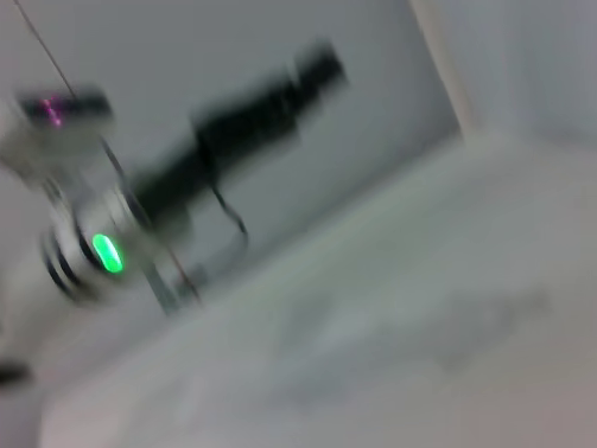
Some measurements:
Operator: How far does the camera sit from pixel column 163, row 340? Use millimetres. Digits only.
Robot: 772
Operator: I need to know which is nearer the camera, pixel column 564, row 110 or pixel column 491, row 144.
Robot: pixel column 564, row 110
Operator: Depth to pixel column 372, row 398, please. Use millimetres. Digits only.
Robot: 505
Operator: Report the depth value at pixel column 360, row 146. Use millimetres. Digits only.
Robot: 832
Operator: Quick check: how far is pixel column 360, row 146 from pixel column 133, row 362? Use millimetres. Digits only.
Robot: 349
